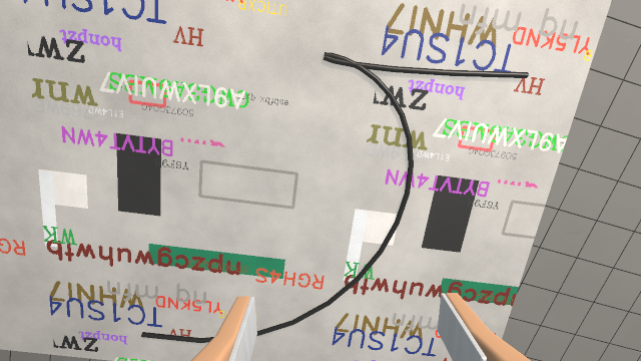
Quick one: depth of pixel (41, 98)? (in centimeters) 21.9 centimeters.
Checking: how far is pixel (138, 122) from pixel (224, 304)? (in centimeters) 15.8 centimeters.
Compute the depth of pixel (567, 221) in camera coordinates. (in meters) 0.245 meters.
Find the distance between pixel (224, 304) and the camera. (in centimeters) 26.0 centimeters.
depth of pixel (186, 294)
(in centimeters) 25.8 centimeters.
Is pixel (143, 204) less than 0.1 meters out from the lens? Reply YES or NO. NO.
